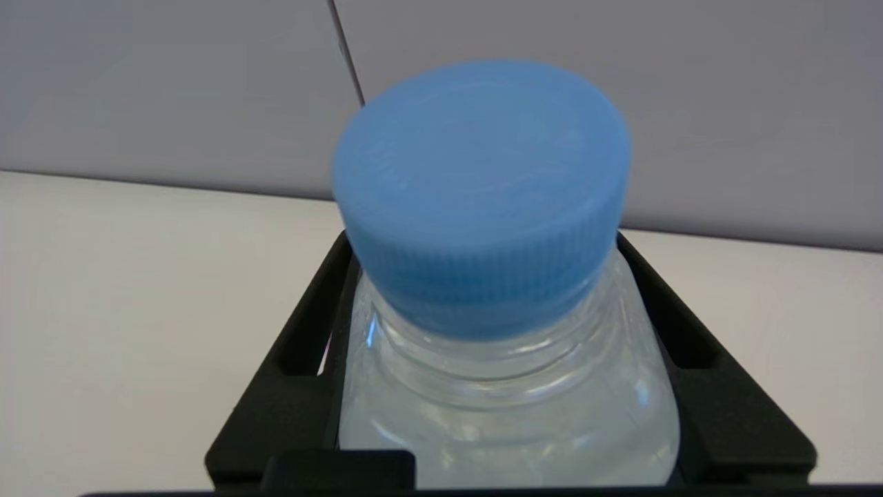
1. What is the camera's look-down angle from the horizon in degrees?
49°
